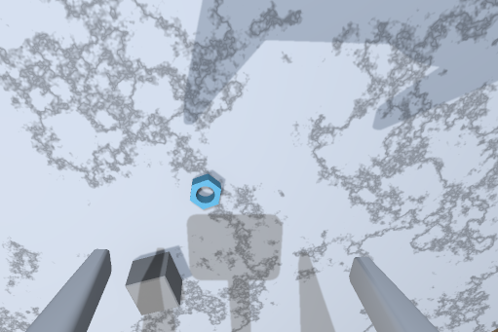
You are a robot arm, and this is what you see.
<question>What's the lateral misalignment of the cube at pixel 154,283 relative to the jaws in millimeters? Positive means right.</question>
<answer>-48</answer>
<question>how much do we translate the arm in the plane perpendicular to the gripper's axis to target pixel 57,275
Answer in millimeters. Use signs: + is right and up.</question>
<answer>[-129, -91]</answer>
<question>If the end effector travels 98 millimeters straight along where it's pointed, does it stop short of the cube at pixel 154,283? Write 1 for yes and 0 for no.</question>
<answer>0</answer>
